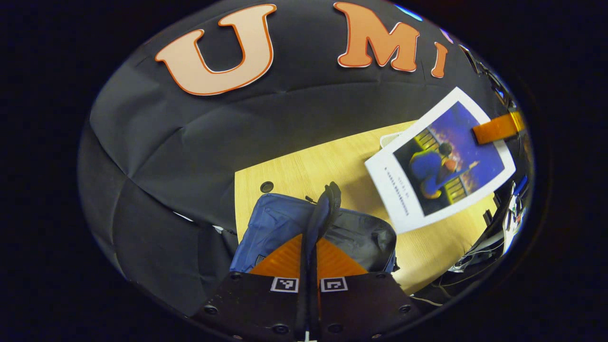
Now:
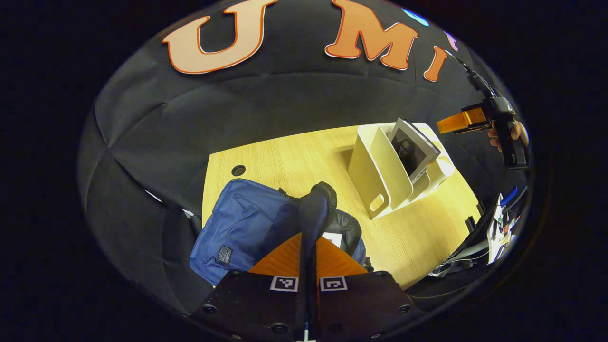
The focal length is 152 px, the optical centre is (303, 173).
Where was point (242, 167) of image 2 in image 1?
[270, 183]
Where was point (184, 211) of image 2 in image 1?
[214, 227]
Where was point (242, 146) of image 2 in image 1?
[267, 162]
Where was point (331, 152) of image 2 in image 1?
[354, 160]
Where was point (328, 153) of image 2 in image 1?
[351, 161]
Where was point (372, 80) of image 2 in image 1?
[385, 85]
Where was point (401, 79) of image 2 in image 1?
[412, 80]
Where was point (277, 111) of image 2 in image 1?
[297, 125]
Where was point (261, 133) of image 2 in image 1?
[284, 147]
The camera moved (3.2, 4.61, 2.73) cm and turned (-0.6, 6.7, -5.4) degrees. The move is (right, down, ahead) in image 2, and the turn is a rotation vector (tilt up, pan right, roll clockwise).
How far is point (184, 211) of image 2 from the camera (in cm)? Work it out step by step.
In image 1: (214, 227)
Lens distortion: too large to triangulate
Depth by eye ≈ 58.0 cm
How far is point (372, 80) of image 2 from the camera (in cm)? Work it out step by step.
In image 1: (385, 85)
Lens distortion: too large to triangulate
Depth by eye ≈ 44.3 cm
